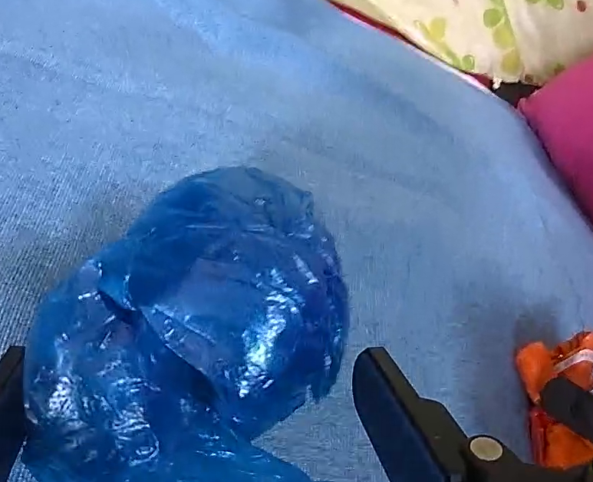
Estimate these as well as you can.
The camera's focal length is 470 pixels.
**Determine the distance from the blue blanket near (41, 69) to pixel (337, 234). Report lengths in millimeters. Roughly is fine. Digits only.**
161

**Who is nearer to the camera, the crumpled blue plastic bag near (186, 368) or the blue blanket near (41, 69)?**
crumpled blue plastic bag

**So how far is the crumpled blue plastic bag near (186, 368) from the orange wrapper near (555, 361)? Report lengths in millimeters. Roughly is fine. Digits only.**
211

**Is pixel (114, 265) at a shallower depth than the orange wrapper near (555, 361)? (yes/no)**
Yes

**which is deeper pixel (497, 143) or pixel (454, 340)**
pixel (497, 143)

**In this picture, how far from the camera is pixel (8, 278)? Report lengths in millimeters. Roughly is fine. Digits only.**
124

**Judging from the image, how far is pixel (8, 278) from pixel (568, 6)? Report lengths in millimeters. Roughly is fine. Digits only.**
845

